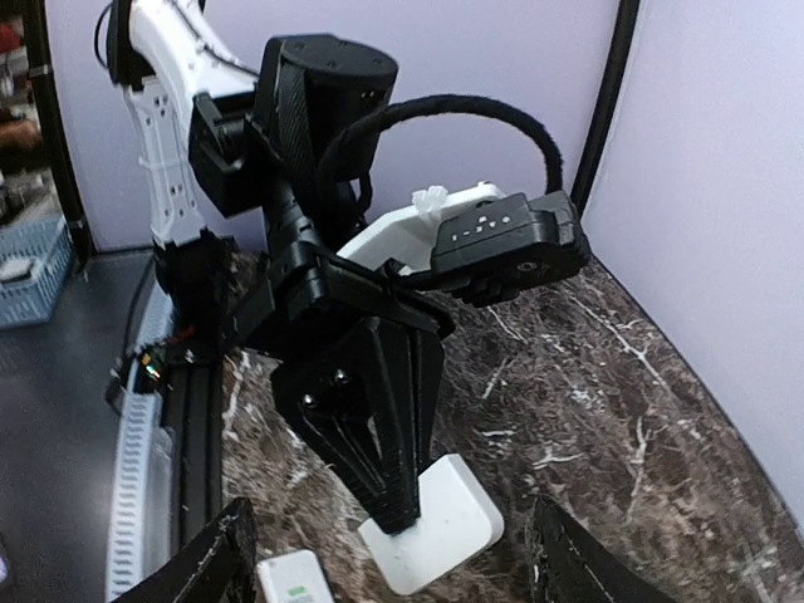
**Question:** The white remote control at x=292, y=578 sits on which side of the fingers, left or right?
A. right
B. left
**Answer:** B

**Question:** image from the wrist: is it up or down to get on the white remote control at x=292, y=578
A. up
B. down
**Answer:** B

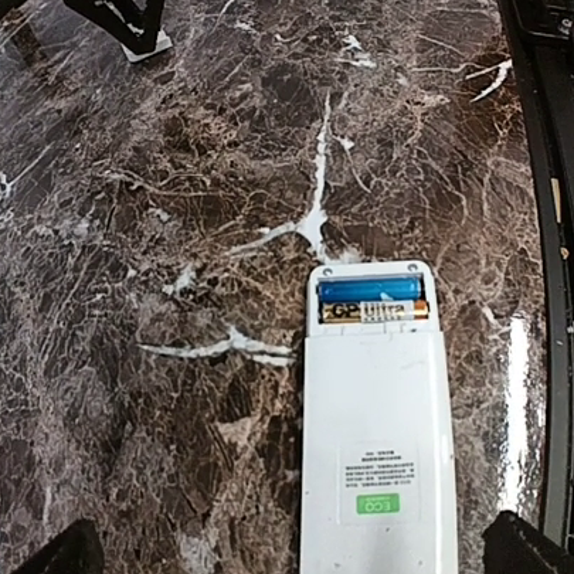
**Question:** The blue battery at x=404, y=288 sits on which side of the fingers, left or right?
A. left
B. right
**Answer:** B

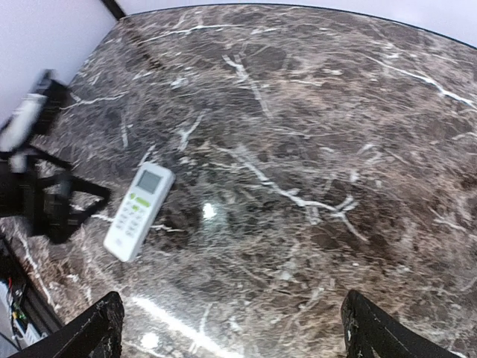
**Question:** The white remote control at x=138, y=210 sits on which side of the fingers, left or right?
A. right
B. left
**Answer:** B

